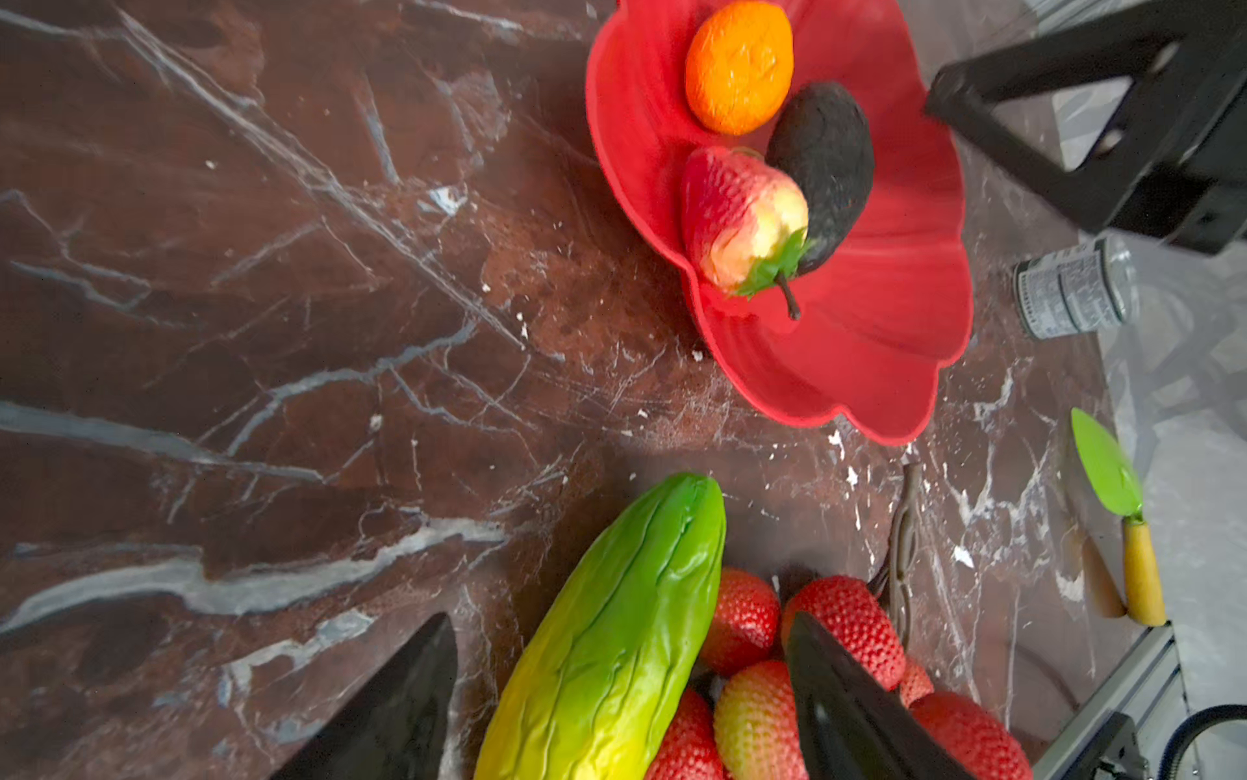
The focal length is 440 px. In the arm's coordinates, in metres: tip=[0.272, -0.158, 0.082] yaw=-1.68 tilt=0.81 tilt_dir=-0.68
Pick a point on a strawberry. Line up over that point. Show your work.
Strawberry: at (838, 599)
Going straight down, the gripper lands at: (514, 576)
Offset right in the picture ~ 0.101 m
Offset up in the picture ~ -0.008 m
Picture right, in the arm's axes = (cos(yaw), sin(yaw)) = (cos(-1.68), sin(-1.68)) = (-0.109, -0.994)
Picture up, in the arm's axes = (-sin(yaw), cos(yaw)) = (0.994, -0.109)
Move = offset right * picture right + offset up * picture up = 0.101 * (-0.109, -0.994) + (-0.008) * (0.994, -0.109) = (-0.019, -0.100) m
Target = tip + move = (0.272, -0.158) + (-0.019, -0.100) = (0.253, -0.258) m
Distance to move = sqrt((-0.019)**2 + (-0.100)**2) = 0.102 m
Lined up already (within 0.02 m)? 0.102 >= 0.02, so no
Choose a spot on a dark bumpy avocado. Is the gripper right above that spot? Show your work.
Dark bumpy avocado: at (820, 150)
Going straight down, the gripper lands at: (514, 576)
Offset right in the picture ~ 0.122 m
Offset up in the picture ~ 0.171 m
Picture right, in the arm's axes = (cos(yaw), sin(yaw)) = (cos(-1.68), sin(-1.68)) = (-0.109, -0.994)
Picture up, in the arm's axes = (-sin(yaw), cos(yaw)) = (0.994, -0.109)
Move = offset right * picture right + offset up * picture up = 0.122 * (-0.109, -0.994) + 0.171 * (0.994, -0.109) = (0.157, -0.140) m
Target = tip + move = (0.272, -0.158) + (0.157, -0.140) = (0.429, -0.298) m
Distance to move = sqrt(0.157**2 + (-0.140)**2) = 0.210 m
Lined up (within 0.02 m)? 0.210 >= 0.02, so no
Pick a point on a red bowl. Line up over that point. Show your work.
Red bowl: at (855, 361)
Going straight down, the gripper lands at: (514, 576)
Offset right in the picture ~ 0.172 m
Offset up in the picture ~ 0.088 m
Picture right, in the arm's axes = (cos(yaw), sin(yaw)) = (cos(-1.68), sin(-1.68)) = (-0.109, -0.994)
Picture up, in the arm's axes = (-sin(yaw), cos(yaw)) = (0.994, -0.109)
Move = offset right * picture right + offset up * picture up = 0.172 * (-0.109, -0.994) + 0.088 * (0.994, -0.109) = (0.069, -0.181) m
Target = tip + move = (0.272, -0.158) + (0.069, -0.181) = (0.341, -0.339) m
Distance to move = sqrt(0.069**2 + (-0.181)**2) = 0.194 m
Lined up already (within 0.02 m)? 0.194 >= 0.02, so no
